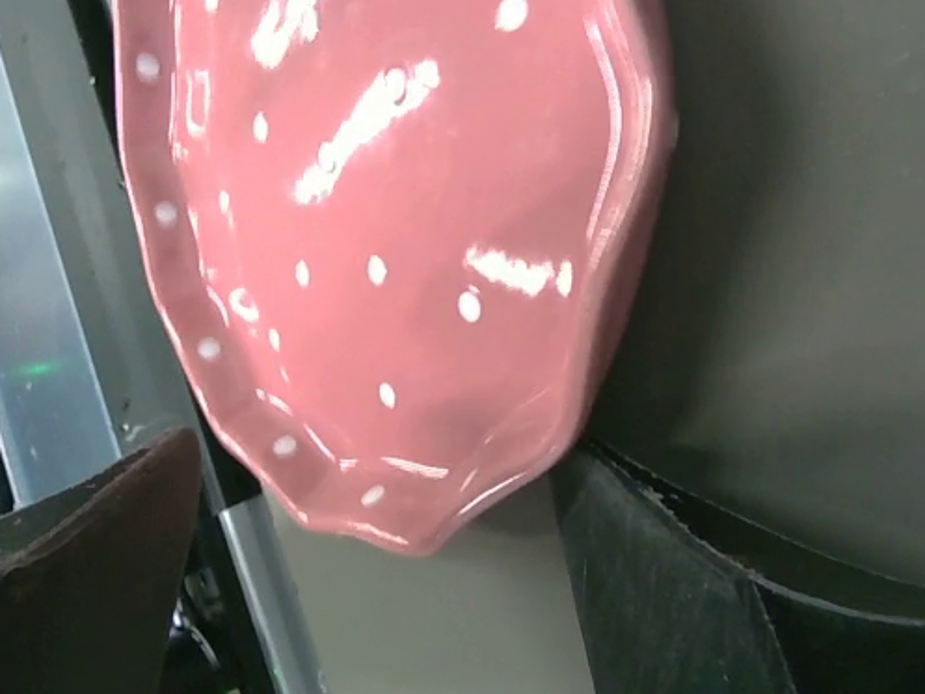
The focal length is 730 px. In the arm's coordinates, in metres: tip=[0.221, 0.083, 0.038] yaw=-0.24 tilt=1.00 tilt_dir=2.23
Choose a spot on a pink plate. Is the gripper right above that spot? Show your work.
Pink plate: at (399, 120)
Spot straight below the gripper: (430, 429)
Error right in the image ≈ -0.014 m
Error up in the image ≈ 0.064 m
Image right, in the arm's axes = (cos(yaw), sin(yaw)) = (cos(-0.24), sin(-0.24)) = (0.971, -0.238)
Image up, in the arm's axes = (-sin(yaw), cos(yaw)) = (0.238, 0.971)
Move = error right * image right + error up * image up = -0.014 * (0.971, -0.238) + 0.064 * (0.238, 0.971) = (0.002, 0.065) m
New position = tip + move = (0.221, 0.083) + (0.002, 0.065) = (0.223, 0.148) m
Distance to move = sqrt(0.002^2 + 0.065^2) = 0.065 m
Lined up (within 0.02 m)? 0.065 >= 0.02, so no
